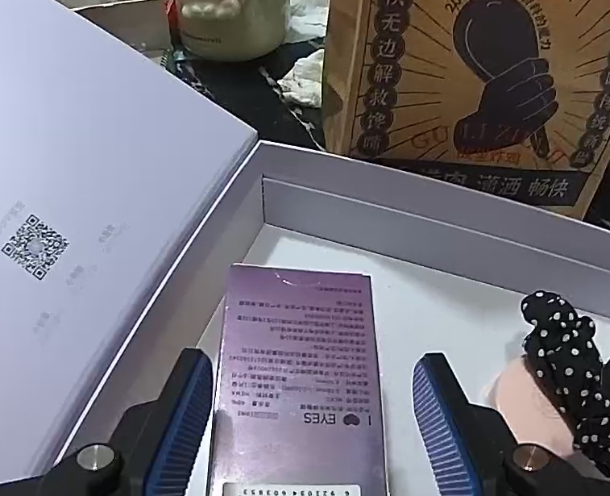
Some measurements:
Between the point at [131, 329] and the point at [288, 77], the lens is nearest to the point at [131, 329].
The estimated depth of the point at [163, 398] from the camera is 3.7 inches.
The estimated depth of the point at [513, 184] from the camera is 9.5 inches.
